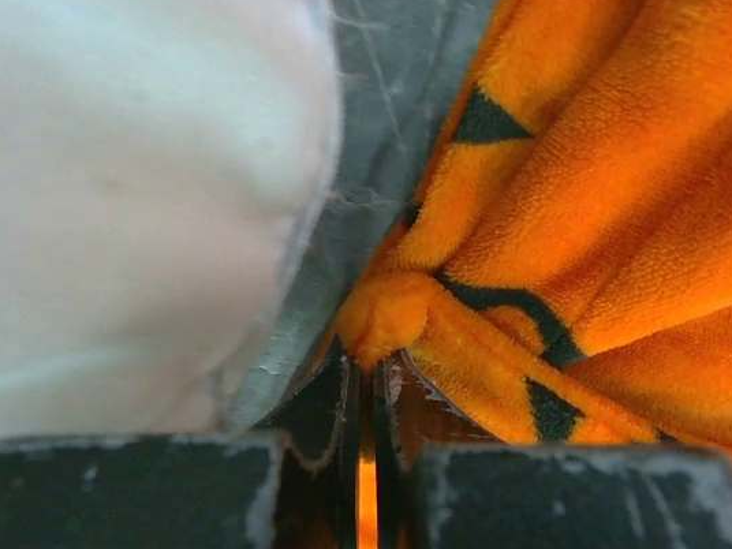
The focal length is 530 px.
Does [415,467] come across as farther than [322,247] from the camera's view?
No

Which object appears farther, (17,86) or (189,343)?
(189,343)

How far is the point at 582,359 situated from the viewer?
0.132m

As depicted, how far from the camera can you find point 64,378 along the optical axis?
5.74 inches

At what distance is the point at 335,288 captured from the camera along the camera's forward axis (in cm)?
14.7

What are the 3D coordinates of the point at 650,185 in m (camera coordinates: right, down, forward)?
(0.063, -0.020, 0.115)

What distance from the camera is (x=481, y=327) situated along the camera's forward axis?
0.425ft

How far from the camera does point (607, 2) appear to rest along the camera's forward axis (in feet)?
0.361

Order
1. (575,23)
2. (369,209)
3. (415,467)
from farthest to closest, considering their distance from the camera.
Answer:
(369,209), (575,23), (415,467)

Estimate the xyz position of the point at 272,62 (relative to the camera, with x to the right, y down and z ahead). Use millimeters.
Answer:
(-21, -48, 121)

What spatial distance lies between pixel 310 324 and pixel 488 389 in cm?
5.3

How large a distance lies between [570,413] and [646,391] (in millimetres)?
22

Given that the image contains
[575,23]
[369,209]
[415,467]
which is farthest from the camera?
[369,209]

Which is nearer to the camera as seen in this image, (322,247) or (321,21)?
(321,21)

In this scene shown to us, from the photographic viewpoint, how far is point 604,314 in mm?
121

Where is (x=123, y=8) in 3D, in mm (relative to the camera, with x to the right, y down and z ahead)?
(-53, -58, 115)

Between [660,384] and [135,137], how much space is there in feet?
0.461

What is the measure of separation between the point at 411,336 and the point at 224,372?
0.204 ft

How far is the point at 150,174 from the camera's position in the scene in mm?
129

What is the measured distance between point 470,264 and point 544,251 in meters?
0.017

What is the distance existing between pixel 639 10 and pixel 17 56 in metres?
0.135

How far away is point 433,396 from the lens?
0.095 metres

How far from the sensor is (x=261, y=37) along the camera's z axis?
11.9cm
